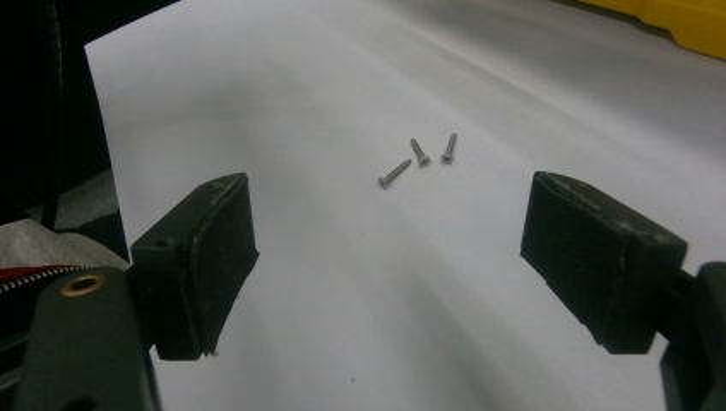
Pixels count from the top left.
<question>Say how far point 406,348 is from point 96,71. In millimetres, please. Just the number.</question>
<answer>446</answer>
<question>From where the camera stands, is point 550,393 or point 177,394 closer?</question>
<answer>point 550,393</answer>
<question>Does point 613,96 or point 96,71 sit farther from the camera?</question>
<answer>point 96,71</answer>
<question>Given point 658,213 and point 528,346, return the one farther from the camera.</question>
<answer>point 658,213</answer>
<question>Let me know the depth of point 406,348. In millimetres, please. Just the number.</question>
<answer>151</answer>
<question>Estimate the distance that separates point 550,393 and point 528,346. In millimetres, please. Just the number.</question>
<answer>17</answer>
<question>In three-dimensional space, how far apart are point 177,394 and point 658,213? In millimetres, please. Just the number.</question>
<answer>226</answer>
